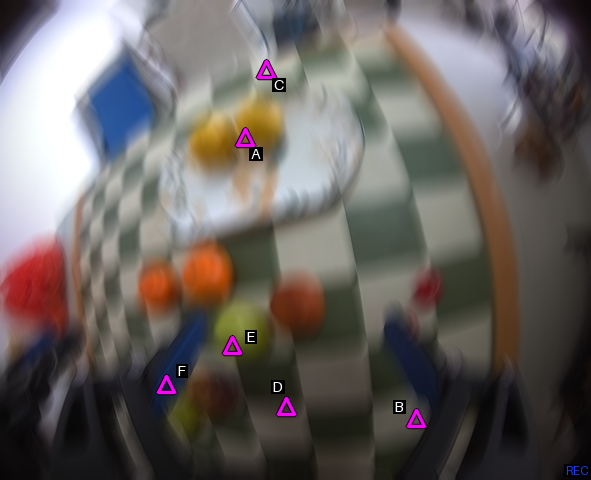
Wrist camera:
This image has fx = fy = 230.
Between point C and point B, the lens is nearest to point B.
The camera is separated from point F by 0.065 metres.
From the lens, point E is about 0.201 metres away.
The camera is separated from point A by 0.227 metres.
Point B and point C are 0.539 metres apart.
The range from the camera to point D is 0.228 metres.
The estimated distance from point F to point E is 0.143 metres.
